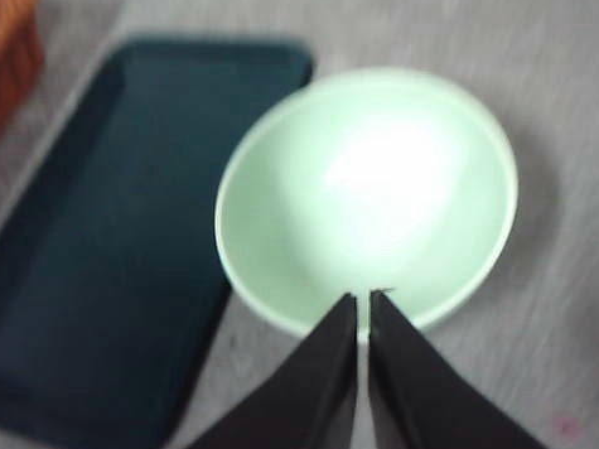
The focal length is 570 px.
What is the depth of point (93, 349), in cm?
29.6
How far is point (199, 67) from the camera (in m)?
0.392
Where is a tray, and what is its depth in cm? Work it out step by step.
Position in the image: (100, 252)
Opposite edges: (38, 440), (188, 38)
Size in the image = √((188 - 38)² + (440 - 38)²) = 429 px
Actual size ≈ 26.1 cm
Depth = focal length × actual size / size in the image = 570 × 26.1 / 429 = 34.7 cm
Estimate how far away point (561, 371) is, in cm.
24.6
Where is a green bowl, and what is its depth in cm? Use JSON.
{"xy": [366, 198], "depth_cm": 31.5}
